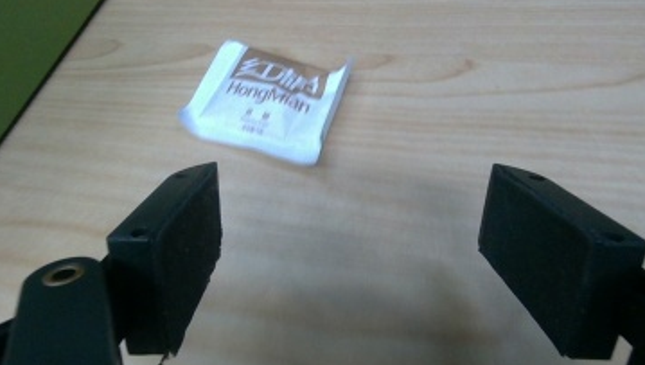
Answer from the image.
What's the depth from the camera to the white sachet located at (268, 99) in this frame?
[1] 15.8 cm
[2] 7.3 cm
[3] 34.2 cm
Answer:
1
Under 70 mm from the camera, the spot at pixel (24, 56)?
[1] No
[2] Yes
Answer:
1
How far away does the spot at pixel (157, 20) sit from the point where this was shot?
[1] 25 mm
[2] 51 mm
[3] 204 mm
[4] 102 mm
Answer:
3
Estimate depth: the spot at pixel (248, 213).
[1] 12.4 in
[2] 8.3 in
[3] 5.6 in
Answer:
3
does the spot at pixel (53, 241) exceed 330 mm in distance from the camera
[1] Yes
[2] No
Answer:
2
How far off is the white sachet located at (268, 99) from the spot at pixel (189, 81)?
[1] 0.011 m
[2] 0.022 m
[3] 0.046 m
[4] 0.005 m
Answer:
3
